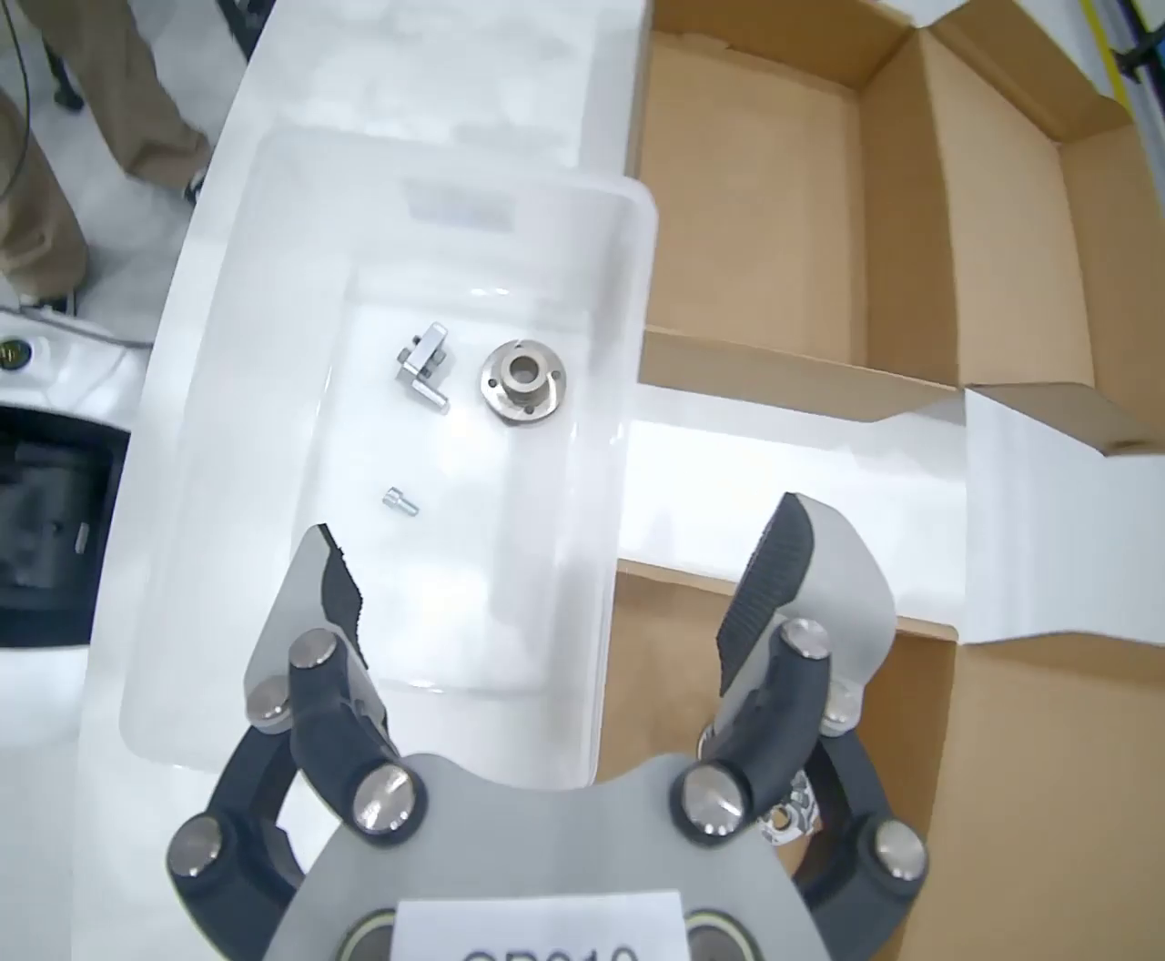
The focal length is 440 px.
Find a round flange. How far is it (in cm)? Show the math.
Location: (522, 383)
Endpoints: (479, 387), (565, 377)
Apparent size = √((565 - 479)² + (387 - 377)²) = 87 px
Real size ≈ 5.7 cm
Depth = focal length × real size / apparent size = 440 × 5.7 / 87 = 28.8 cm
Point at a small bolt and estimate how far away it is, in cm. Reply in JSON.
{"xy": [400, 501], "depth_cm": 27.0}
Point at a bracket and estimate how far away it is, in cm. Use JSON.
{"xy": [424, 363], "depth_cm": 28.5}
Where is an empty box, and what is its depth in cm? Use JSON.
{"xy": [746, 184], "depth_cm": 33.8}
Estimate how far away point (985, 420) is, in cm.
33.4
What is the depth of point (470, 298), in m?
0.297
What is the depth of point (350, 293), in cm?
28.8
